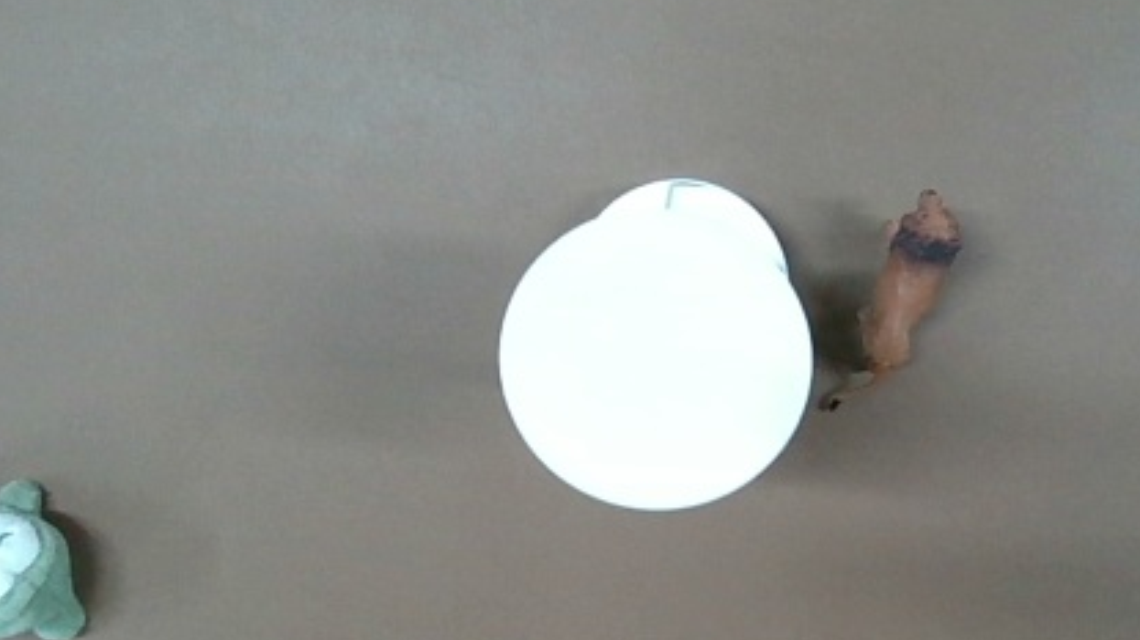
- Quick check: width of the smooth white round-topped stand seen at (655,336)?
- Maybe 11.2 cm.
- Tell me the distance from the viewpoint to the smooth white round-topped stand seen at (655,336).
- It's about 38.8 cm away.
